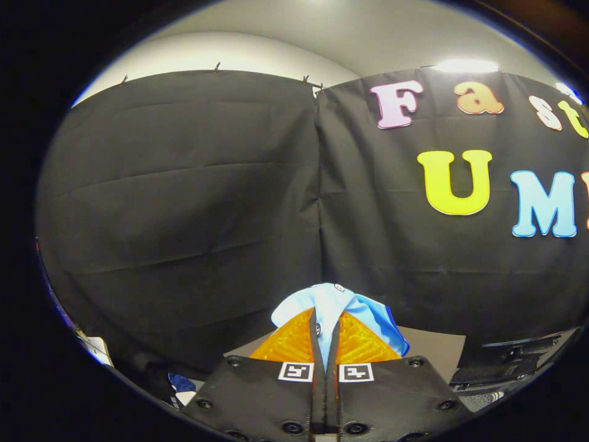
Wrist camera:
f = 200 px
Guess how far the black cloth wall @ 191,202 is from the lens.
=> 70.9 cm.
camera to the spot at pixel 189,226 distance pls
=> 71.0 cm.
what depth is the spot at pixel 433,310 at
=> 68.1 cm.
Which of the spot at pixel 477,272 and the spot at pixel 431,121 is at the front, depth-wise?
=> The spot at pixel 477,272.
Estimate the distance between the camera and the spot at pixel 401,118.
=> 72.9 cm.
